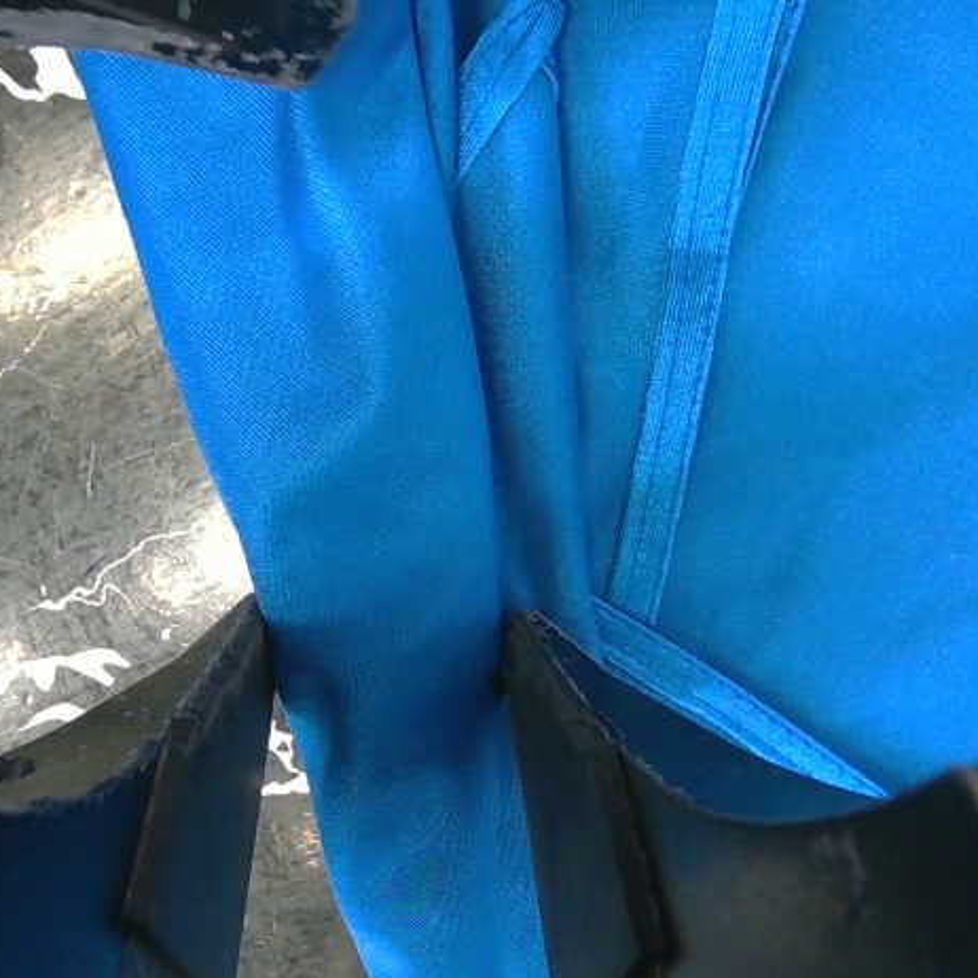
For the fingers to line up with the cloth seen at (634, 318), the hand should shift 1.6 in right.
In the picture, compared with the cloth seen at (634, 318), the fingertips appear lower.
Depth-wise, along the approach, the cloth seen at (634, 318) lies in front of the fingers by 1.2 in.
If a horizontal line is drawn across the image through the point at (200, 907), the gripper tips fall above it.
